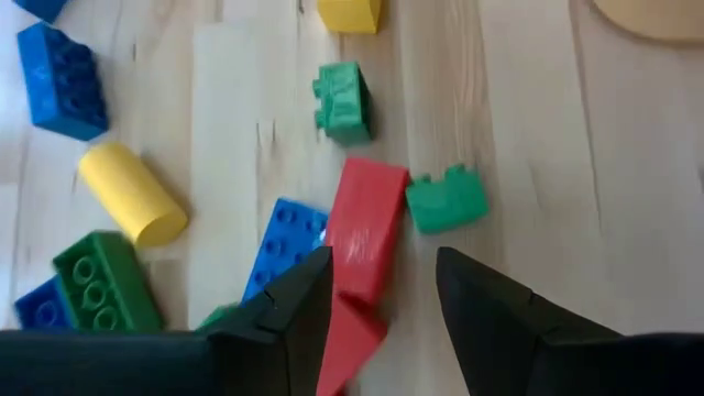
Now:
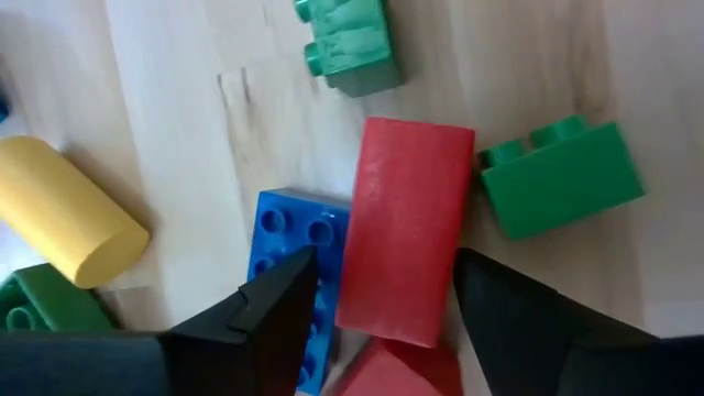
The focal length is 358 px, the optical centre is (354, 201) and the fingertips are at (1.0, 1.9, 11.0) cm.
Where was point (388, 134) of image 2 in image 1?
[358, 169]
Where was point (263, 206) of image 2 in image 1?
[278, 206]
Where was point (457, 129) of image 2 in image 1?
[398, 169]
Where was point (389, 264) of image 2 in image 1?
[352, 247]
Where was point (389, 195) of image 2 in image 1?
[355, 206]
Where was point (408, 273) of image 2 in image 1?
[363, 253]
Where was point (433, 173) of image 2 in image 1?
[381, 193]
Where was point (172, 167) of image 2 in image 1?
[213, 177]
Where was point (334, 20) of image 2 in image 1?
[334, 100]
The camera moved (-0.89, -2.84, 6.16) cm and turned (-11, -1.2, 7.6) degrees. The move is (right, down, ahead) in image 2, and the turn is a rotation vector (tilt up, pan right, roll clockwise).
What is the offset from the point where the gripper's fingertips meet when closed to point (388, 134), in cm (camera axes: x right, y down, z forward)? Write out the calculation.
Same point in image 1: (358, 169)
Lens distortion: small
Corrected for the turn = (358, 169) rotated by (11, 1.2, -7.6) degrees = (357, 97)
Shift in y = 97 - 134 = -37 px
Pixels from centre = 97 - 201 = -104 px
Depth = (focal length · move down - pixels from centre · move ahead) / shift = (358 · (-2.84) - (-104) · 6.16) / (-37) = (-1016.72 - (-640.64)) / (-37) = -376.08 / (-37) = 10.2 cm
Right of the camera = (x - centre x) · depth / focal length = (388 - 354) · 10.2 / 358 = 1.0 cm
Down from the camera = (y - centre y) · depth / focal length = (134 - 201) · 10.2 / 358 = -1.9 cm
Offset = (right, down, depth) - fingertips = (1.0, -1.9, 10.2) - (1.0, 1.9, 11.0) = (0.0, -3.8, -0.8) cm
Between the fingers? no
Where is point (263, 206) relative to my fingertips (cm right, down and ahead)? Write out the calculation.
Same point in image 1: (278, 206)
Lens distortion: small
Corrected for the turn = (278, 206) rotated by (11, 1.2, -7.6) degrees = (282, 147)
Shift in y = 147 - 206 = -59 px
Pixels from centre = 147 - 201 = -54 px
Depth = (focal length · move down - pixels from centre · move ahead) / shift = (358 · (-2.84) - (-54) · 6.16) / (-59) = (-1016.72 - (-332.64)) / (-59) = -684.08 / (-59) = 11.6 cm
Right of the camera = (x - centre x) · depth / focal length = (263 - 354) · 11.6 / 358 = -2.9 cm
Down from the camera = (y - centre y) · depth / focal length = (206 - 201) · 11.6 / 358 = 0.2 cm
Offset = (right, down, depth) - fingertips = (-2.9, 0.2, 11.6) - (1.0, 1.9, 11.0) = (-3.9, -1.7, 0.6) cm
Between the fingers? maybe
